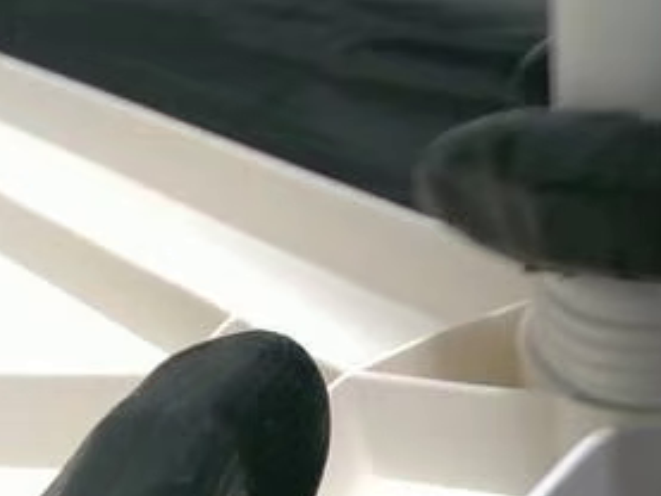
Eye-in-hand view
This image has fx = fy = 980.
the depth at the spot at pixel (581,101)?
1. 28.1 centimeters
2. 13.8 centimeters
2
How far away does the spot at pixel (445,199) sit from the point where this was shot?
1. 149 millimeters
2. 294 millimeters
1
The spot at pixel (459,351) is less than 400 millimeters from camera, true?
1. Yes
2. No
1
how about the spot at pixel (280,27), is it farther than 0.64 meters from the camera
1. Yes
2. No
2
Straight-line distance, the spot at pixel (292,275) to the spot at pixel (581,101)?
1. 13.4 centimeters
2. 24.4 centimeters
1
